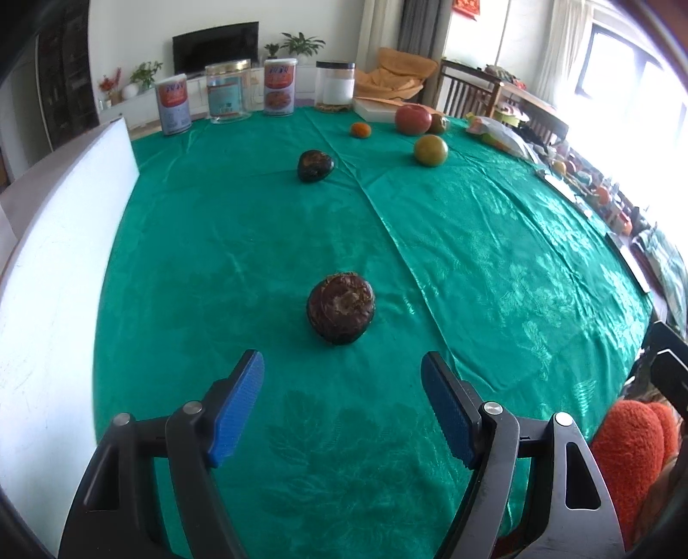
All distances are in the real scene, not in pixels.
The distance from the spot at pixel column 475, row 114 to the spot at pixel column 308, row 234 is 2.192 metres.
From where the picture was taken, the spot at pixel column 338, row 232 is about 0.229 metres away.
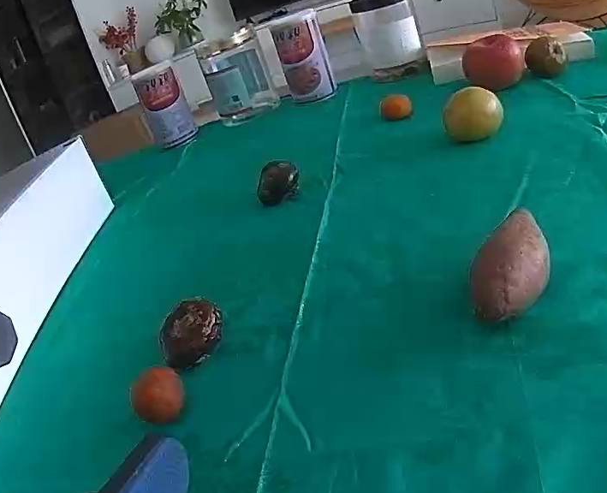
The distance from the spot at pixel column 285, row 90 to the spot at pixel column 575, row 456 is 0.666 metres.
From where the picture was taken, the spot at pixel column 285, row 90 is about 0.747 metres away.
